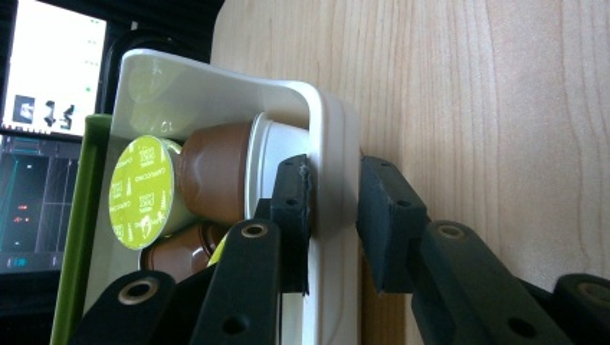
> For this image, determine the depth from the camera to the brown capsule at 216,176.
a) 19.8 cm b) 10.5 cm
b) 10.5 cm
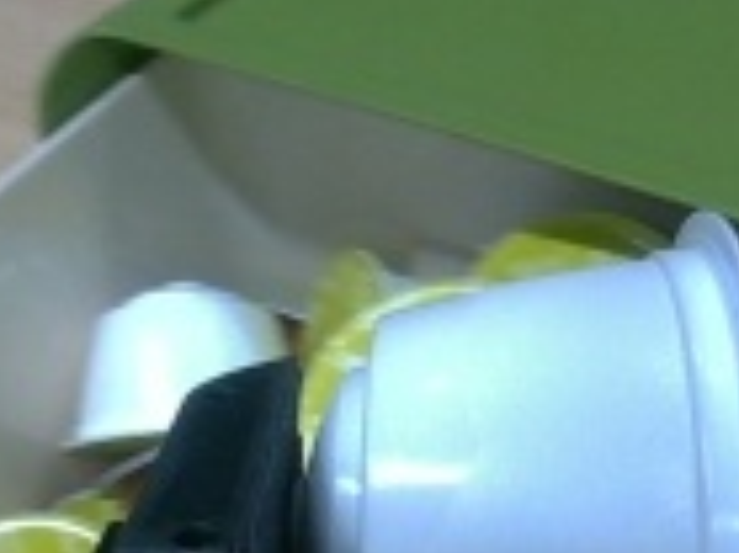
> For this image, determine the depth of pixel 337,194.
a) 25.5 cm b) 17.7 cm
a) 25.5 cm
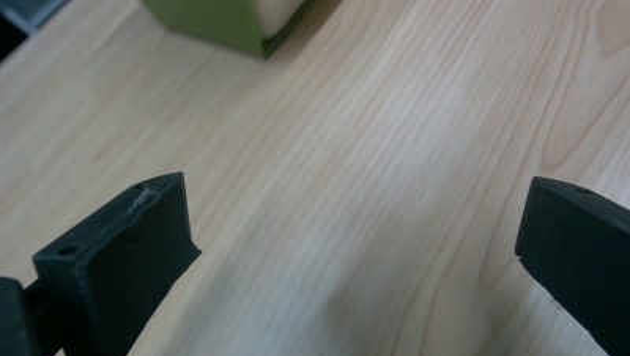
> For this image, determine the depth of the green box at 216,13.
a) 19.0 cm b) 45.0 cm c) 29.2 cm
a) 19.0 cm
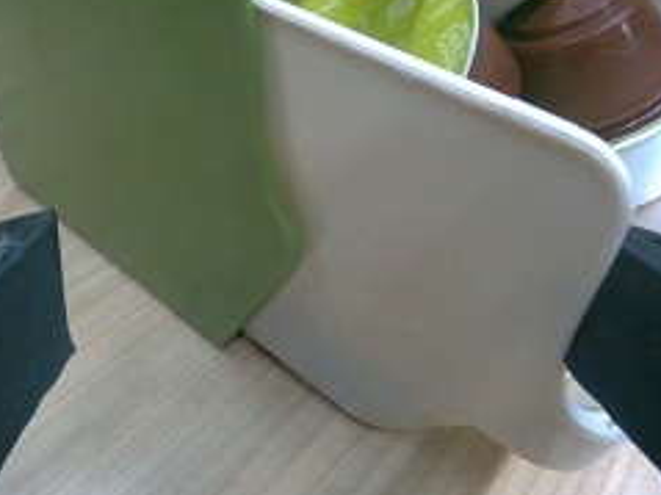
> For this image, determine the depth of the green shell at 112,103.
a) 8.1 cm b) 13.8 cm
b) 13.8 cm
